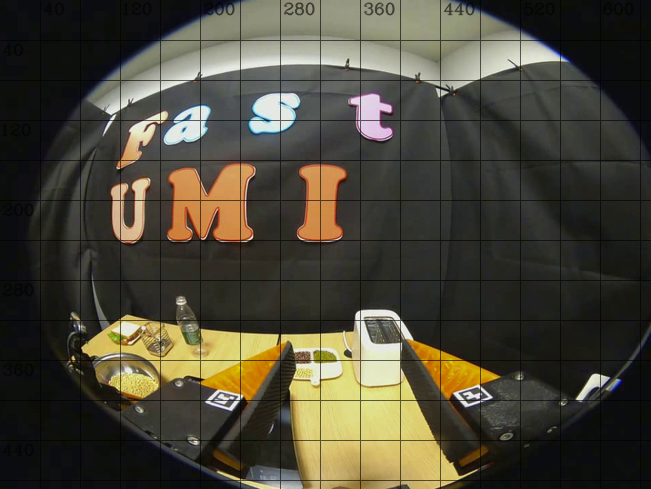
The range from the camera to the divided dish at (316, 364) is 53.6 centimetres.
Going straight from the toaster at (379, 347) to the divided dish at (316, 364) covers 24.5 centimetres.
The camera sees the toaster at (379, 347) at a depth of 39.5 centimetres.
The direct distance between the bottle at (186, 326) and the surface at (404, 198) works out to 96.9 centimetres.
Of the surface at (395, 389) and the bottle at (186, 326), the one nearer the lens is the surface at (395, 389).
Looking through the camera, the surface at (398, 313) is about 88.6 centimetres away.
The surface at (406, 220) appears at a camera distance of 86.0 centimetres.
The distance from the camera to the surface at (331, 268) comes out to 83.8 centimetres.
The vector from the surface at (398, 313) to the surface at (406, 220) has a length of 46.7 centimetres.
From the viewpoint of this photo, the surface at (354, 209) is 83.6 centimetres away.
